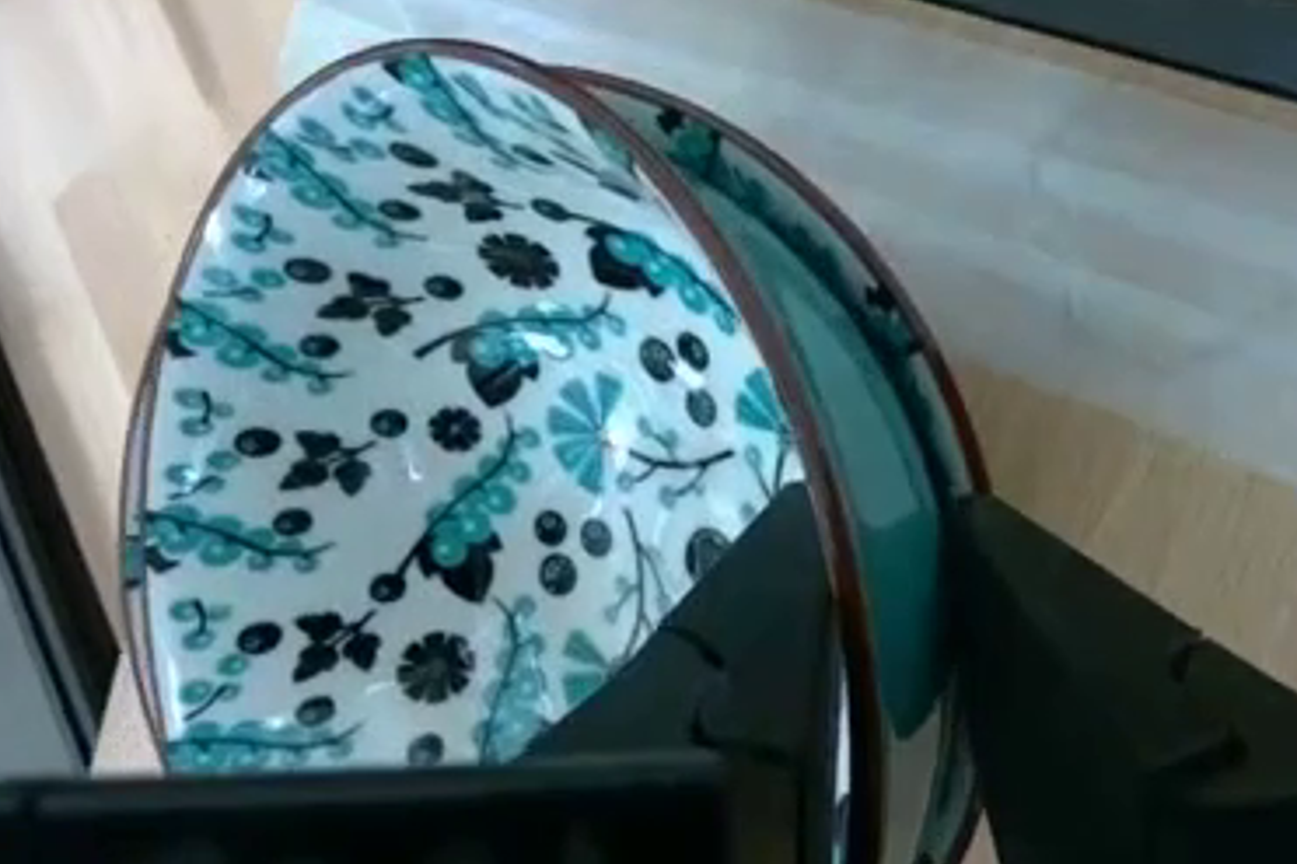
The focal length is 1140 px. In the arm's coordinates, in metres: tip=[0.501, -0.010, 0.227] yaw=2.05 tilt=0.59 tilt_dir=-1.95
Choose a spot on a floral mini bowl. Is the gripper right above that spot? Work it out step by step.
Floral mini bowl: pixel (431, 404)
Going straight down, the gripper lands at: (911, 541)
Gap right in the picture ≈ -0.078 m
Gap up in the picture ≈ 0.016 m
Picture right, in the arm's axes = (cos(yaw), sin(yaw)) = (cos(2.05), sin(2.05)) = (-0.461, 0.887)
Picture up, in the arm's axes = (-sin(yaw), cos(yaw)) = (-0.887, -0.461)
Move = gap right × picture right + gap up × picture up = -0.078 × (-0.461, 0.887) + 0.016 × (-0.887, -0.461) = (0.022, -0.077) m
New position = tip + move = (0.501, -0.010) + (0.022, -0.077) = (0.523, -0.087) m
Distance to move = √(0.022² + (-0.077)²) = 0.080 m
Lined up (within 0.02 m)? 0.080 ≥ 0.02, so no
